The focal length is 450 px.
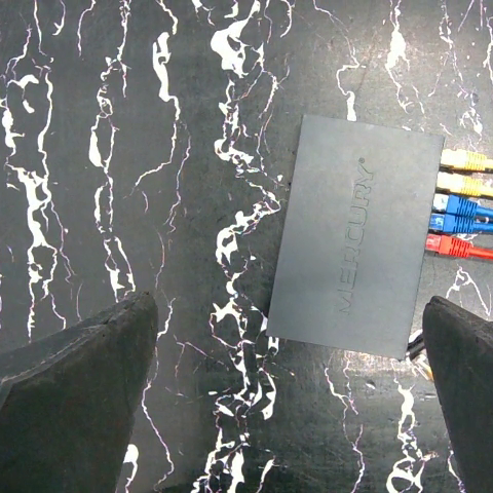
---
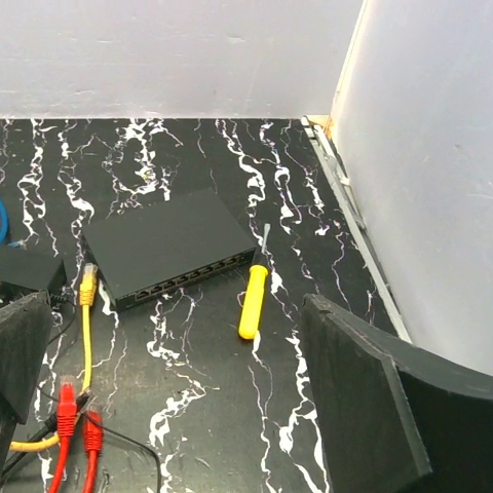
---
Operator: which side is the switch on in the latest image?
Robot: left
